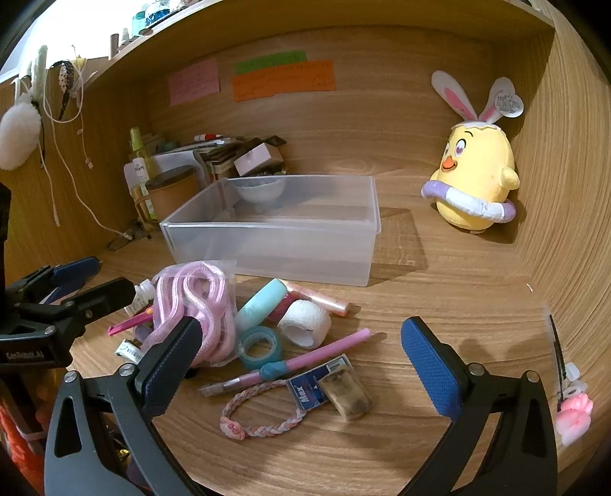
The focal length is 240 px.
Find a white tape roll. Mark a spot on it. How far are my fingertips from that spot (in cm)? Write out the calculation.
Where the fingertips would meet: pixel (302, 318), depth ≈ 12.9 cm
White tape roll: pixel (306, 322), depth ≈ 17.7 cm
Forward = object depth - fingertip depth = 17.7 - 12.9 = 4.8 cm
Right of the fingertips ≈ 0.3 cm
Down from the fingertips ≈ 1.7 cm
Straight-line distance = √(forward² + right² + down²) = √(4.8² + 0.3² + 1.7²) = 5.1 cm
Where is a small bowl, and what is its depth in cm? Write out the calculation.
Location: (266, 190)
Edge pixels: (259, 178), (262, 203)
Span in pixels = √((262 - 259)² + (203 - 178)²) = 25 px
Actual span ≈ 4.2 cm
Depth = focal length · actual span / span in pixels = 240 · 4.2 / 25 = 40.3 cm
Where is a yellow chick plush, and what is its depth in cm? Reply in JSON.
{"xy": [472, 183], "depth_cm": 24.7}
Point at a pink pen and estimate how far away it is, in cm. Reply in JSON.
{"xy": [272, 371], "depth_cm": 16.1}
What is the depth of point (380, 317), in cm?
21.3
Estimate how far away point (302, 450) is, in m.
0.12
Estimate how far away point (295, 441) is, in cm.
12.7
